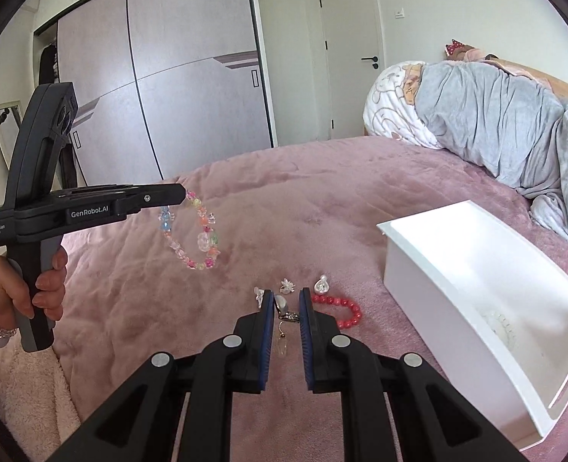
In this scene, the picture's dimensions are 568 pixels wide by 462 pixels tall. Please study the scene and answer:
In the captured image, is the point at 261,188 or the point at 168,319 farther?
the point at 261,188

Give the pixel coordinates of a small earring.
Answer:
(284, 312)

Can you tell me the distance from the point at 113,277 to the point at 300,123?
2451 mm

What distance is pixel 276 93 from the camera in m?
2.08

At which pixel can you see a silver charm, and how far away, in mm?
(321,286), 309 mm

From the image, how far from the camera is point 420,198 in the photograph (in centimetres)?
48.0

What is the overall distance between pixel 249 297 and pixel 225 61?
67.14 inches

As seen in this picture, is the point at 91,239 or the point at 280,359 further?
the point at 91,239

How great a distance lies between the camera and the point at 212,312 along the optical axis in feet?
0.95

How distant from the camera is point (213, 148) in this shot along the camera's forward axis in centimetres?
163.9

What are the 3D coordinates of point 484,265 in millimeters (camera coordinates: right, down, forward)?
(298, 50, 251)

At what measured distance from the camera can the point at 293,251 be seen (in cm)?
37.1

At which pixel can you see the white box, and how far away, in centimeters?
[459,257], 30.4 centimeters

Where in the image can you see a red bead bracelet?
(341, 310)

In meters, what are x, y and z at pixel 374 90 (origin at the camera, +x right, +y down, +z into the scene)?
(0.383, -0.598, 0.813)

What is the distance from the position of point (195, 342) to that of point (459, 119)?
0.92m

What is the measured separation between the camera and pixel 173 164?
5.173 ft

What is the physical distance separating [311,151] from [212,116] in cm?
119.3

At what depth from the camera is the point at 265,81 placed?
4.975 feet

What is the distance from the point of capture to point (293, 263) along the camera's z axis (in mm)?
350
